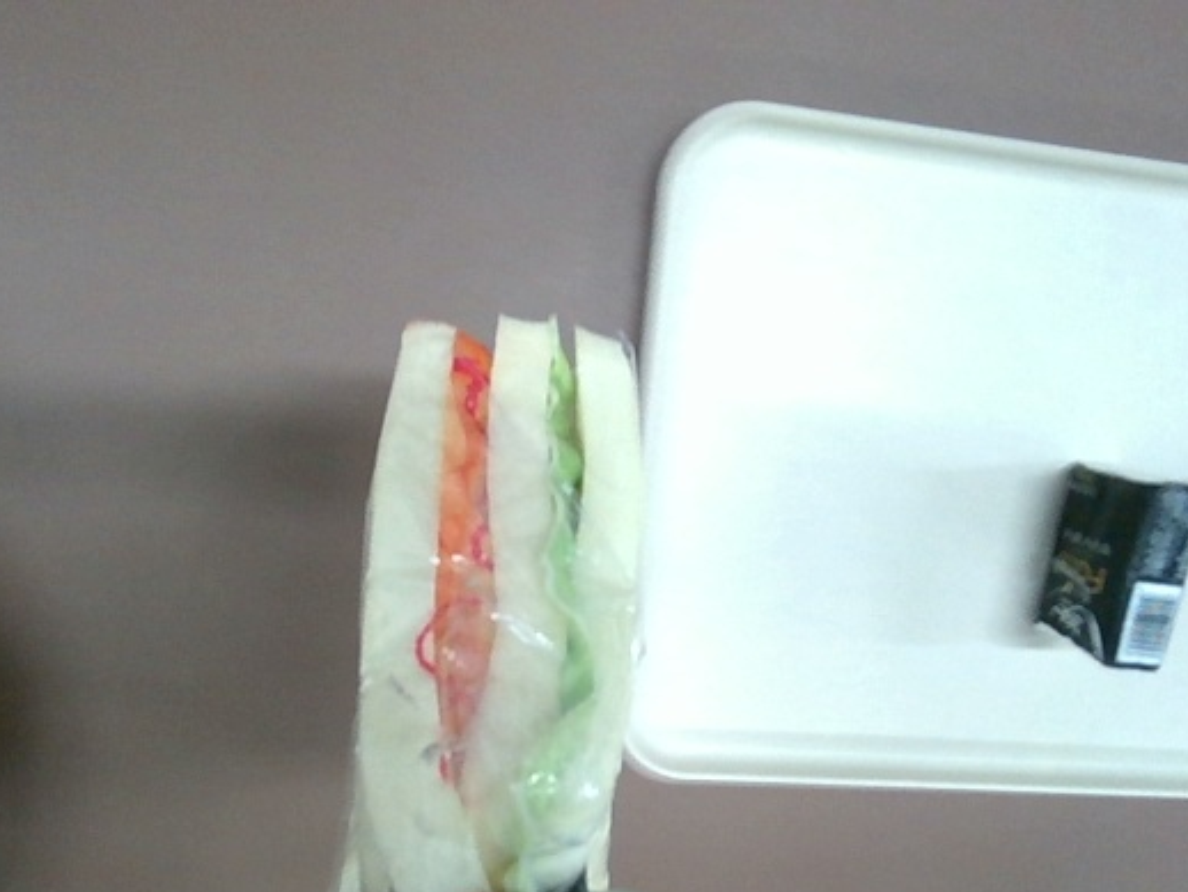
[request] If this photo were printed across a two-page spread, which page would the small black box located at (1118,565) be on, right or left?
1) left
2) right
[reply] 2) right
[request] I want a half-size crop that excludes the small black box located at (1118,565). Which half do I discard, left or right?
1) left
2) right
[reply] 2) right
